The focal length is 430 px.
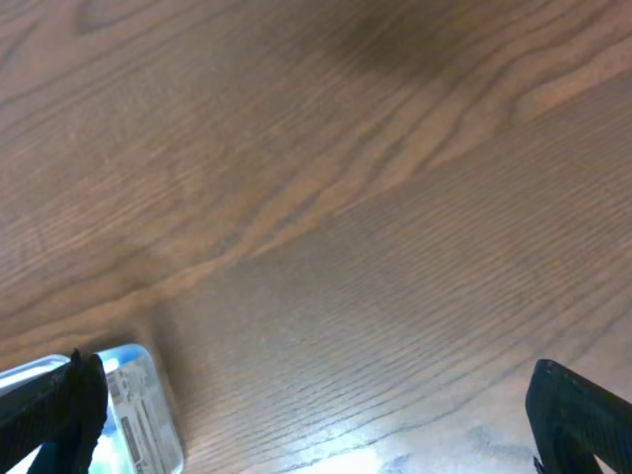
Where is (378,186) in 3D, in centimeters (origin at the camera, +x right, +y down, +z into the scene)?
(4.7, -3.8, 31.9)

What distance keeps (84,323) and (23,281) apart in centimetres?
7.3

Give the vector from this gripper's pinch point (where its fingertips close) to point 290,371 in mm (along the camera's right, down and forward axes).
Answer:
(-19, 69, 233)

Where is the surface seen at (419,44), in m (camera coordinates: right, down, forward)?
(0.077, -0.144, 0.317)

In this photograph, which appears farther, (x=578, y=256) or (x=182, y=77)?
(x=182, y=77)

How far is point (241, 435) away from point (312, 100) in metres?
0.27

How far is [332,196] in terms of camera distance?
32.6cm

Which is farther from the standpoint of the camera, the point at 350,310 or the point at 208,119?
the point at 208,119

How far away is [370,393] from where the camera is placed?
1.034ft

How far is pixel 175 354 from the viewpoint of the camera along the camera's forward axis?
1.139ft

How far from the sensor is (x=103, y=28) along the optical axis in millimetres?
371

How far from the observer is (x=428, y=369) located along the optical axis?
12.11 inches

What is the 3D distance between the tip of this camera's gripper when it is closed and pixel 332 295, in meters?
0.23

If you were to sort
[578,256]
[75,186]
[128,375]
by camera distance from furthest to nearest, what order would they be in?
1. [75,186]
2. [128,375]
3. [578,256]

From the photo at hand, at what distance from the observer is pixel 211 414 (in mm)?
339

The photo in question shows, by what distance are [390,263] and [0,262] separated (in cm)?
34.7

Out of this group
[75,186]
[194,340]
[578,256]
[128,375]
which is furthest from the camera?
[75,186]

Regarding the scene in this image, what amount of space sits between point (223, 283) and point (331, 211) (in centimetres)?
10.4

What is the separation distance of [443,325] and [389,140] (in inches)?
5.57

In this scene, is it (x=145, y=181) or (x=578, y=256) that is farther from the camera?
(x=145, y=181)

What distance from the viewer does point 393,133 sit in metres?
0.32

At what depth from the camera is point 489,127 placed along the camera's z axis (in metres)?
0.30

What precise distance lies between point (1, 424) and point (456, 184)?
0.29 metres

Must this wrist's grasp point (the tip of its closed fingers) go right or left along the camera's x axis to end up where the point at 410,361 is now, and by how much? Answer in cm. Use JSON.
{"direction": "right", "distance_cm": 6.9}

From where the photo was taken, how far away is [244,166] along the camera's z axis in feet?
1.12

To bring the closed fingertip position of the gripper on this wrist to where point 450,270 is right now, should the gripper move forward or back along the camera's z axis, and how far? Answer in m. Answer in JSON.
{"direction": "forward", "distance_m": 0.212}

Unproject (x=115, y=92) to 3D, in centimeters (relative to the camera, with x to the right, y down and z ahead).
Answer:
(-17.3, -12.5, 36.7)
